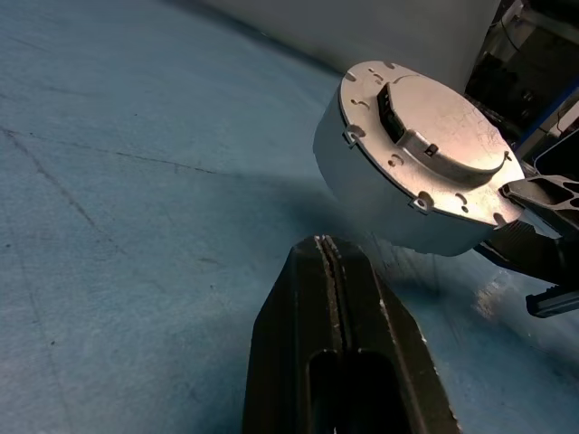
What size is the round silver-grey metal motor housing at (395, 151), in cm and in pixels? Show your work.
Physical span ≈ 8.3 cm
Edge pixels: (325, 112), (516, 218)
Apparent span = √((516 - 325)² + (218 - 112)²) = 218 px
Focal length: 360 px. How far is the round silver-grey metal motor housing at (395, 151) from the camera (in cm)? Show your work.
Distance = focal length × physical span / apparent span = 360 × 8.3 / 218 = 13.7 cm
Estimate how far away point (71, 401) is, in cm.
7.3
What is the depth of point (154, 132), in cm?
17.2
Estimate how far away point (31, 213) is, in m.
0.103
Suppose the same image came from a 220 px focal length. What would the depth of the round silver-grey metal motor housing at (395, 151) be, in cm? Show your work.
Distance = focal length × physical span / apparent span = 220 × 8.3 / 218 = 8.4 cm
